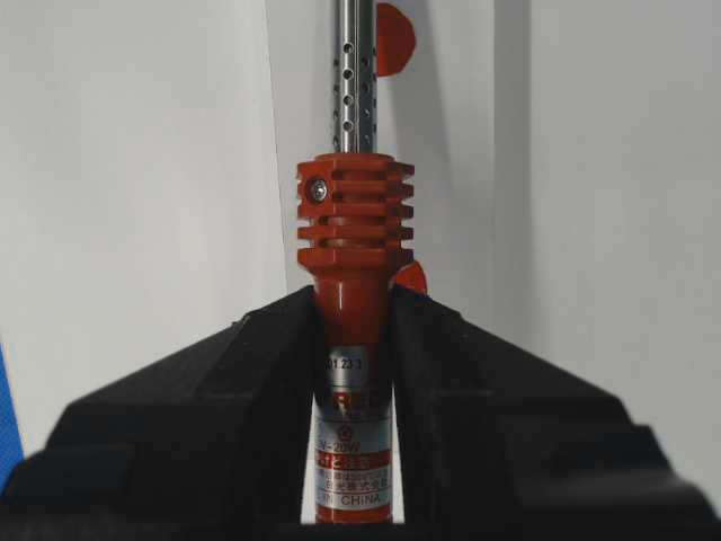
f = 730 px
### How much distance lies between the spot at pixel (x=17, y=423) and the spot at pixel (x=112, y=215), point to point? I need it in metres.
0.071 m.

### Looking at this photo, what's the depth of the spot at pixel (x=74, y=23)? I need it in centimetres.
18.8 cm.

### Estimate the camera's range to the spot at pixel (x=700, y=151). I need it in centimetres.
19.9 cm.

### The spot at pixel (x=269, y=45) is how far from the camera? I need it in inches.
7.1 in.

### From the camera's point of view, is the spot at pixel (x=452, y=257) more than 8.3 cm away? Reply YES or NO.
YES.

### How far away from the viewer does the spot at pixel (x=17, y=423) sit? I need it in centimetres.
21.7 cm.

